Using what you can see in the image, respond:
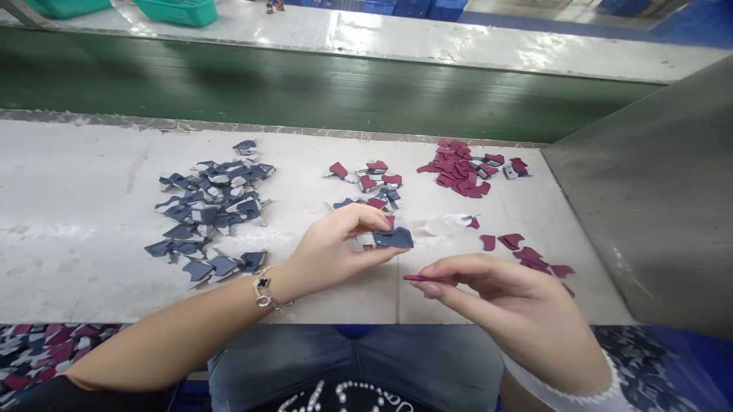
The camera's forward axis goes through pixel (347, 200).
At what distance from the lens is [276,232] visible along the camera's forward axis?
28.0 cm

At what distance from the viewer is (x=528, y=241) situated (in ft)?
1.00

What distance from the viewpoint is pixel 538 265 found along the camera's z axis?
28.4cm

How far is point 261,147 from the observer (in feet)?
1.14

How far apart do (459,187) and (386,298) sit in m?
0.28

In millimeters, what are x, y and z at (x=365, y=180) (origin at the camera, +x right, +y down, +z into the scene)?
(32, -47, 313)

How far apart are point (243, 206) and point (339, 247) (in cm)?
18.0

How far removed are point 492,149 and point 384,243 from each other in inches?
15.95

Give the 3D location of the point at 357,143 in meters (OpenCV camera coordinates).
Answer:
(0.021, -0.158, 0.369)

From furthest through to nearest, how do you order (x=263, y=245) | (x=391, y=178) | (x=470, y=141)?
1. (x=470, y=141)
2. (x=391, y=178)
3. (x=263, y=245)

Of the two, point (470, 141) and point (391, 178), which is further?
point (470, 141)

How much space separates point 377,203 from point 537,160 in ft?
1.31

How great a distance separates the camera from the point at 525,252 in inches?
11.45

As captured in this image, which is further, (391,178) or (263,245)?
(391,178)

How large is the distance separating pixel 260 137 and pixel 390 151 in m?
0.26

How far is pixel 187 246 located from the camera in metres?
0.25

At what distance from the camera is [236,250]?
264mm

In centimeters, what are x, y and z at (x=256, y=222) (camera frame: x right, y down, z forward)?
(-13.6, 4.2, 26.9)

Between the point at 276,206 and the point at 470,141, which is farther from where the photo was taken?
the point at 470,141

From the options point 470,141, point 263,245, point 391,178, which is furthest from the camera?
point 470,141

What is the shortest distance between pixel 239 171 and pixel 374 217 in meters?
0.24

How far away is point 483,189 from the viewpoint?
338 millimetres

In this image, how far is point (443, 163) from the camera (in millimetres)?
350
